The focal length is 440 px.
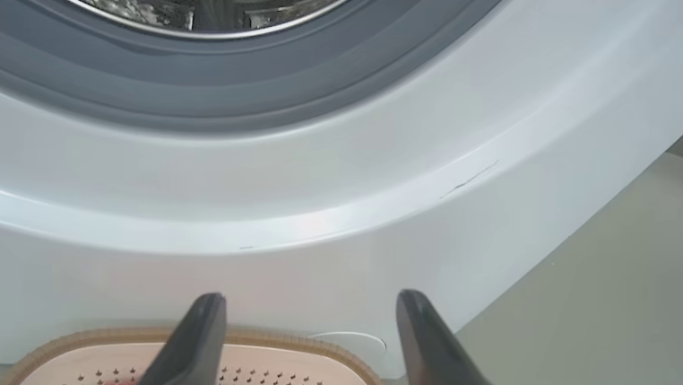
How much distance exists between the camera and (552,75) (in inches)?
9.96

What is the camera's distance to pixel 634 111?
0.26 meters

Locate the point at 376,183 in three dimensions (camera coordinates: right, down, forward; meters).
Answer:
(0.022, -0.004, 0.289)

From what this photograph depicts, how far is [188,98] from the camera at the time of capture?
232 mm

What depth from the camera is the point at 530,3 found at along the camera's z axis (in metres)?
0.23

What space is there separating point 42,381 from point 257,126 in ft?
0.81

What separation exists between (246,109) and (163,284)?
0.490 feet

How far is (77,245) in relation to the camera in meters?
0.26

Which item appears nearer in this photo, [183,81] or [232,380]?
[183,81]

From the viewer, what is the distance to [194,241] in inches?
11.25

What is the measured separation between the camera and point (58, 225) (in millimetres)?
257

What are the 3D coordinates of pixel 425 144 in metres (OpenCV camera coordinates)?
(0.050, -0.028, 0.274)

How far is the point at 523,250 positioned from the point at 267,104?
0.733 feet

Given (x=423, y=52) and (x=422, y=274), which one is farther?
(x=422, y=274)

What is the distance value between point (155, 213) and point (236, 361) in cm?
15.5

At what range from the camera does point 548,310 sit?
73.8cm

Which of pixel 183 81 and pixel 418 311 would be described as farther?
pixel 183 81
